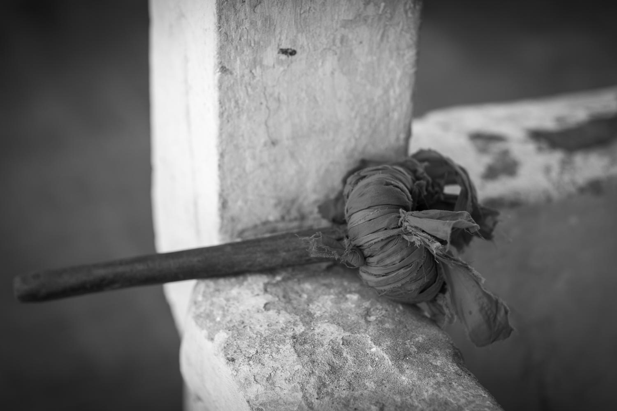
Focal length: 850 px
| the knotted cloth width estimate (cm) | 8.7 |
| the knotted cloth major axis length (cm) | 13.7 |
| the knotted cloth depth (cm) | 50.0 |
